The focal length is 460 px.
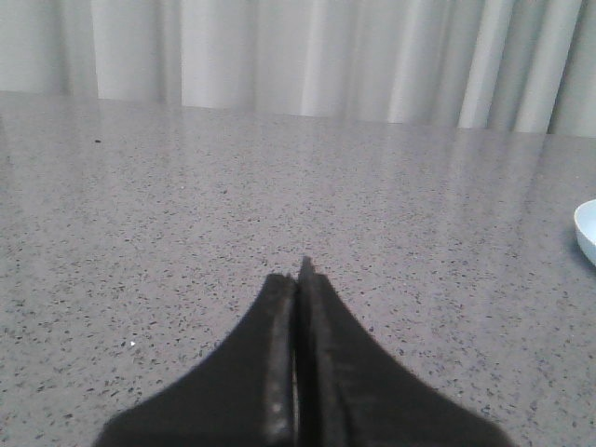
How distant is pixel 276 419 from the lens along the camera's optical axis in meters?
0.060

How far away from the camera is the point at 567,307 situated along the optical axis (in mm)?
274

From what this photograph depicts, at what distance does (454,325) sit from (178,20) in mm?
587

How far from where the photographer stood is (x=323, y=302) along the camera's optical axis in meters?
0.100

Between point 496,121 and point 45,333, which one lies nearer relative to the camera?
point 45,333

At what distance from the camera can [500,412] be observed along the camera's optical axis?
0.199 meters

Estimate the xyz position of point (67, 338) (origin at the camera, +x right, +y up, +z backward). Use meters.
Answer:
(-0.111, -0.065, -0.221)

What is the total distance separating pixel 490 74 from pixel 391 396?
0.688m

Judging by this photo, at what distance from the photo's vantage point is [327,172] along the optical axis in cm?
46.7

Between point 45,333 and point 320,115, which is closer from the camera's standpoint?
point 45,333

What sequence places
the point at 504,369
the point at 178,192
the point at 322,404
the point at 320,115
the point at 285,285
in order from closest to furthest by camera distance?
the point at 322,404
the point at 285,285
the point at 504,369
the point at 178,192
the point at 320,115

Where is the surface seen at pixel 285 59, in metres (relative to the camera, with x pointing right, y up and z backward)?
(-0.020, 0.213, -0.677)

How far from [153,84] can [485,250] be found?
55.6 centimetres

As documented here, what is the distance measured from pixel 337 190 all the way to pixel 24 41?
0.544m

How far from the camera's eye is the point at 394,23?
2.146ft

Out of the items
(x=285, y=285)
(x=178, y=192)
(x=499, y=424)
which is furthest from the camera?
(x=178, y=192)

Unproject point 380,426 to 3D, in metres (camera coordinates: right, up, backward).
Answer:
(0.010, -0.029, -0.059)

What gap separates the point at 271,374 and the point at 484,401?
0.557 ft

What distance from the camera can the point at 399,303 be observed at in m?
0.267

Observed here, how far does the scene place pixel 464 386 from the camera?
0.211 meters

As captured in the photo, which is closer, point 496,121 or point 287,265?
point 287,265

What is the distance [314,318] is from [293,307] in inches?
0.54

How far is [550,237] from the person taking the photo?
36.1 centimetres
